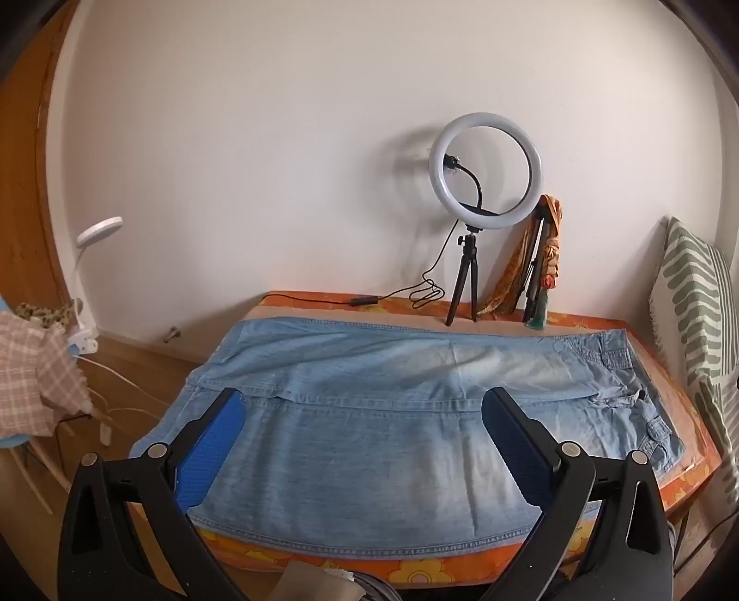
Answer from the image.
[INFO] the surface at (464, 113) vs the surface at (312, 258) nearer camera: The surface at (464, 113)
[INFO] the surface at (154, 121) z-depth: 53.8cm
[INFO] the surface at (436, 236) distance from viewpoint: 66.3cm
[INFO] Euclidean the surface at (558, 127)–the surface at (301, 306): 80.7cm
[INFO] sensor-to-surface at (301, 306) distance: 70.0cm
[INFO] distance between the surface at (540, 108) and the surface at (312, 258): 71.1cm
